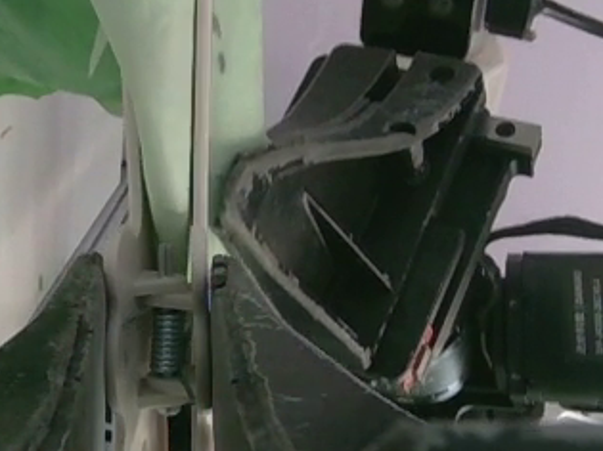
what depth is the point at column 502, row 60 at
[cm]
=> about 30.9 cm
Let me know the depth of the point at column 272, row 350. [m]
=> about 0.099 m
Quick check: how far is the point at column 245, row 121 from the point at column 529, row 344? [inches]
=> about 6.4 in
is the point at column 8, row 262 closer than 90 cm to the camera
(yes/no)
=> yes
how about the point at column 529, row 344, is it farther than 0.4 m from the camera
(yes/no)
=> no
